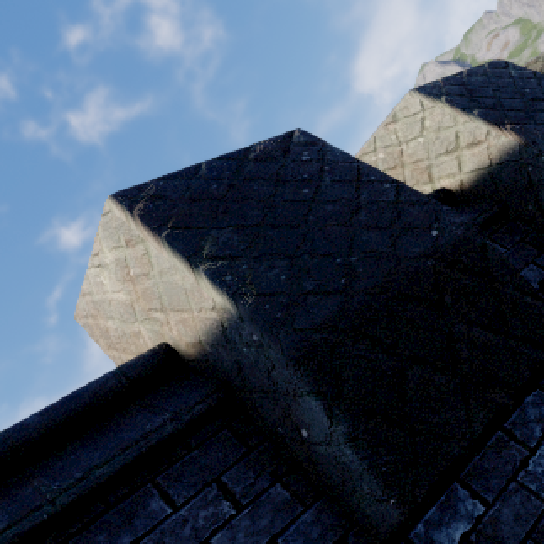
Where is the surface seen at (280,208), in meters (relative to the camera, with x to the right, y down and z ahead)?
(0.03, -0.30, 2.54)

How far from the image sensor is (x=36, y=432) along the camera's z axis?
6.77ft

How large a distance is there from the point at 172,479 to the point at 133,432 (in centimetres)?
23

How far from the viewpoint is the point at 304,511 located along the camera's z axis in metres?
1.99

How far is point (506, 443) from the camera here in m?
2.36

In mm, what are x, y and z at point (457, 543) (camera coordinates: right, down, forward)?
(666, 987, 1993)

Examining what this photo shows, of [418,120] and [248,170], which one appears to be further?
[418,120]

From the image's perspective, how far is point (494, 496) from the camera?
2.16m

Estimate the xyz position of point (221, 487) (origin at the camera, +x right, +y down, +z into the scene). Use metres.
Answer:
(-0.20, 0.81, 2.00)

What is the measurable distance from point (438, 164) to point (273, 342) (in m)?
2.61

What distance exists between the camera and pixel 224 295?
205 cm

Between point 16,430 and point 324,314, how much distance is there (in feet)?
4.25

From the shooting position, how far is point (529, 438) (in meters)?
2.41

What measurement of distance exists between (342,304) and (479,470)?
2.95 feet

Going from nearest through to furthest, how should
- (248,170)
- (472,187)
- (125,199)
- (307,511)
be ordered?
1. (307,511)
2. (125,199)
3. (248,170)
4. (472,187)

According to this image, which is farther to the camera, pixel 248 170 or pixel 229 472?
pixel 248 170

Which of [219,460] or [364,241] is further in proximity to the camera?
[364,241]

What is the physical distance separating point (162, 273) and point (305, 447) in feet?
3.03

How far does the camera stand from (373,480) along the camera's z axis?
5.92 ft

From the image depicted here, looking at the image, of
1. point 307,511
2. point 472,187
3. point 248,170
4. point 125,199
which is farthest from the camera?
point 472,187

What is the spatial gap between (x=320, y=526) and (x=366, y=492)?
0.25 m

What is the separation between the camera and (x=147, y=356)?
2439 mm

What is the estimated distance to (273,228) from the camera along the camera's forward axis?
2411 mm
